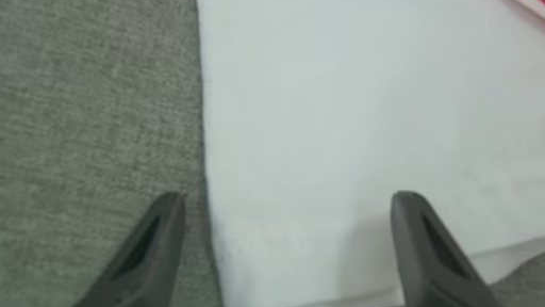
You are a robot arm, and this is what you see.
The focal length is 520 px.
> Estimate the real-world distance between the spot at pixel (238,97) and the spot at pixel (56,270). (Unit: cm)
5.4
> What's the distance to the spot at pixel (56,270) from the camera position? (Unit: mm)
83
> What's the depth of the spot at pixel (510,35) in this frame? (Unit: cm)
15.3
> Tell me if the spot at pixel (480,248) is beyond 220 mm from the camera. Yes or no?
No.
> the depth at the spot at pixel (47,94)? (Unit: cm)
9.7
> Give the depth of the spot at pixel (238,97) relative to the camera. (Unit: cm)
11.7
